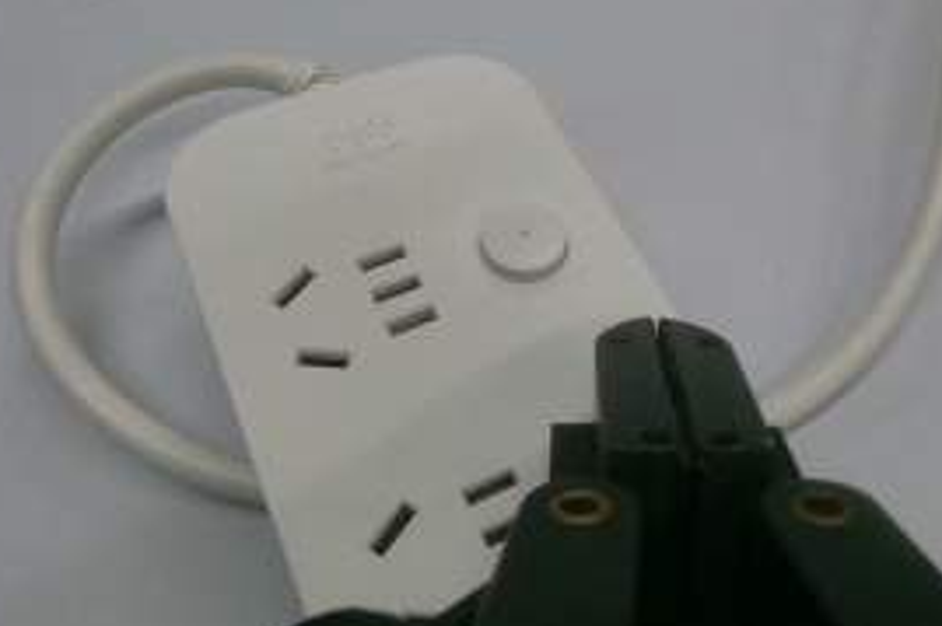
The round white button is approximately 0.5 in in width.
